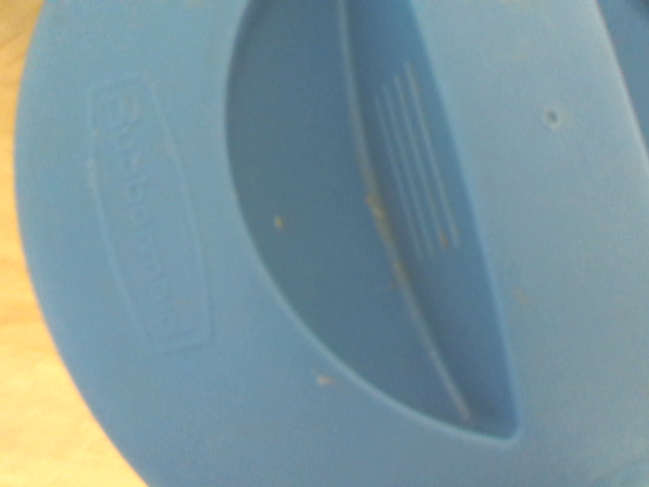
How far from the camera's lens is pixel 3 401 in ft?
1.132

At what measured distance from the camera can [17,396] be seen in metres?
0.347

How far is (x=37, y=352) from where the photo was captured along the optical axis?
1.148ft

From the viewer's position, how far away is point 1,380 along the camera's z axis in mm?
345

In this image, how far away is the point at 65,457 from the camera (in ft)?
1.153

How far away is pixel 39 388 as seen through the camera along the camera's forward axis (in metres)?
0.350

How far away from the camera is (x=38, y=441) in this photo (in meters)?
0.350

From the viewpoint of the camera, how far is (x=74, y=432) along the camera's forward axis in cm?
35.2
